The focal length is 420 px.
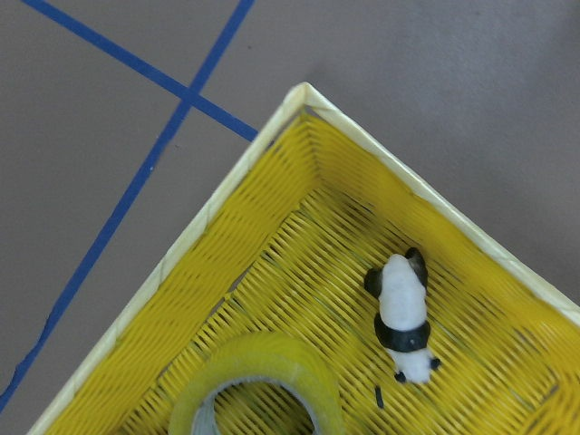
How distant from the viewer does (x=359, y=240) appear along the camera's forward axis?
1.015ft

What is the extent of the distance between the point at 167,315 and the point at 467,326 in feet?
0.690

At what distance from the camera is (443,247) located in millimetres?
275

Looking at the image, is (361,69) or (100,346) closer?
(100,346)

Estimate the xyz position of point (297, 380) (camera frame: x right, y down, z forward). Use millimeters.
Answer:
(5, 103, 263)

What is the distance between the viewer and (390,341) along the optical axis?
26.6 cm

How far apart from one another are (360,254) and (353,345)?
0.067 metres

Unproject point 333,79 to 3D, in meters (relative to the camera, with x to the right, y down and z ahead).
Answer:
(0.033, -0.105, 0.320)

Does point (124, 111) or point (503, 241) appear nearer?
point (503, 241)

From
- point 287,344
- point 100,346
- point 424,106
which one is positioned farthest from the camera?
point 424,106

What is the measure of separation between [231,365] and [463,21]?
0.972 ft

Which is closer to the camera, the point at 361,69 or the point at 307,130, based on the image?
the point at 307,130

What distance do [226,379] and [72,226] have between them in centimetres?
18.1

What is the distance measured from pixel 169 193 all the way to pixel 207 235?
84 millimetres

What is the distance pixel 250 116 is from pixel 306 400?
0.207m

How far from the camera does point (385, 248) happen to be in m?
0.307

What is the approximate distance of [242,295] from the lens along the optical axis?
0.316 meters

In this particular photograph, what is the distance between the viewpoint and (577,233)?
11.90 inches

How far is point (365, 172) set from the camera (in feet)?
0.893

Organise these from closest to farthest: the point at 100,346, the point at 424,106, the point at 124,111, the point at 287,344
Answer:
the point at 100,346 → the point at 287,344 → the point at 424,106 → the point at 124,111

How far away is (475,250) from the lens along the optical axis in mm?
246

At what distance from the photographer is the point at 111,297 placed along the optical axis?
33.2cm

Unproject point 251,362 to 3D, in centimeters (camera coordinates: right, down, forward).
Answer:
(-2.4, 9.2, 26.3)
